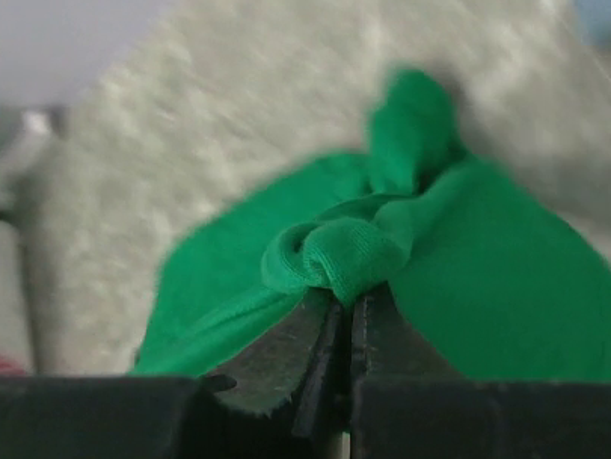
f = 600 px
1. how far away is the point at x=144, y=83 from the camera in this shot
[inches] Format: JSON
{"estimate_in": 22.7}
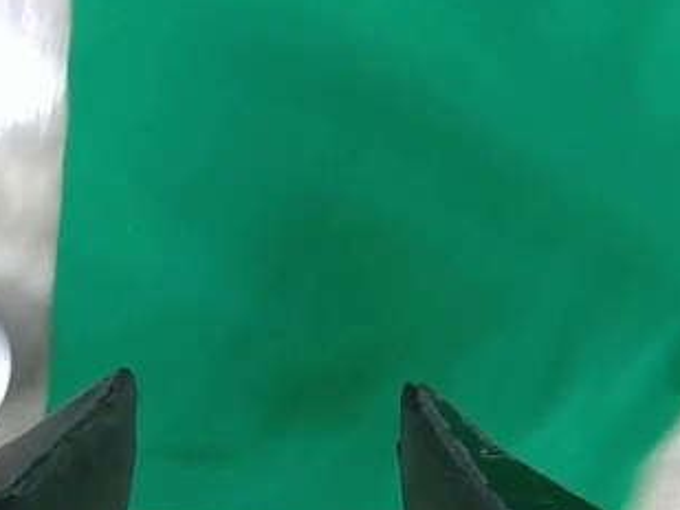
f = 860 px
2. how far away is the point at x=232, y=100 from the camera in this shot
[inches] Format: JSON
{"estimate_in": 7.6}
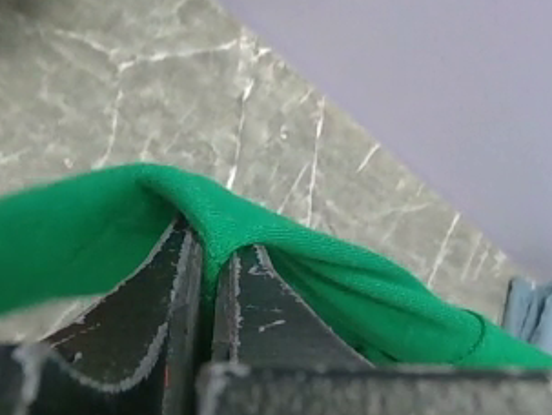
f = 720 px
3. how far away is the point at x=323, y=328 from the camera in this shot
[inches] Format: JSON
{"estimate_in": 3.5}
